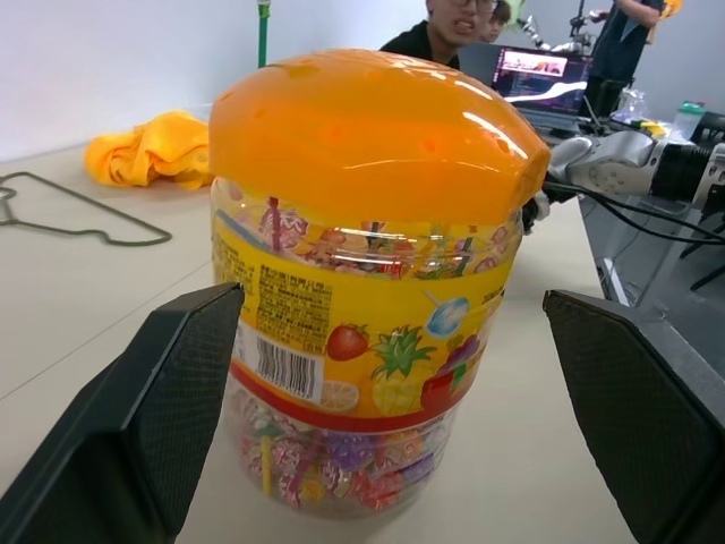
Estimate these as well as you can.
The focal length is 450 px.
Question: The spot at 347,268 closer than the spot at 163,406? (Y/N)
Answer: N

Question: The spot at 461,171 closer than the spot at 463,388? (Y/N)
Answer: Y

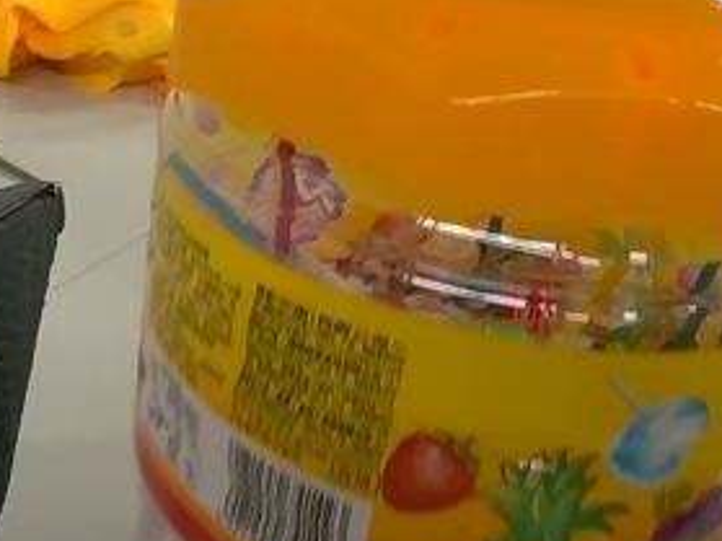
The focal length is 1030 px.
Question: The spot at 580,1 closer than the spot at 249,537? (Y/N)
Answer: Y

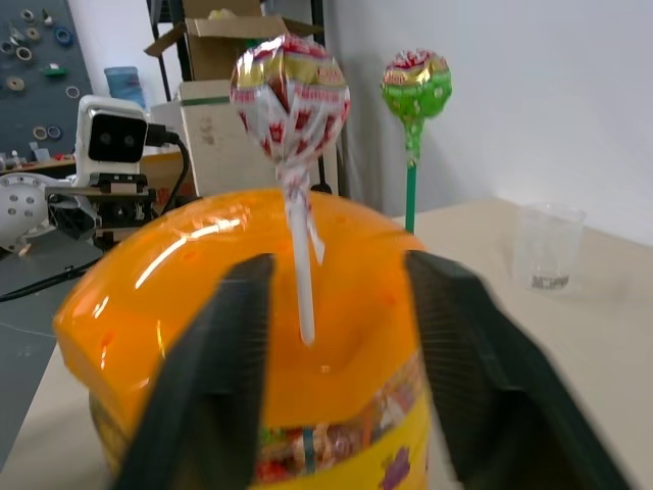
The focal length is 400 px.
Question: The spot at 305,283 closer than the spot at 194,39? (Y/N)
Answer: Y

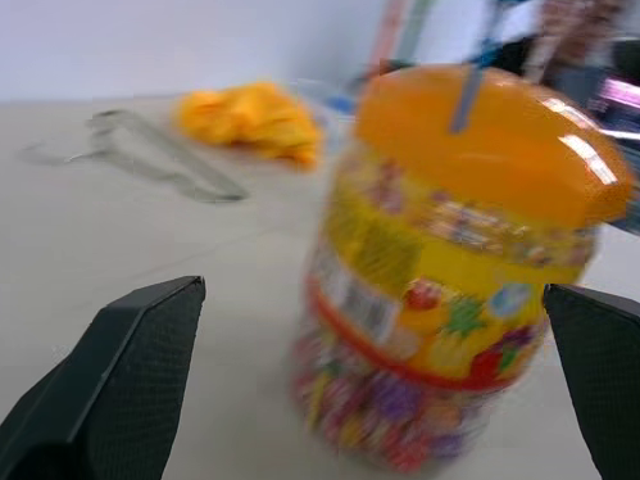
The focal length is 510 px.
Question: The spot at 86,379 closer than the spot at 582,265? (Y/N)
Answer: Y

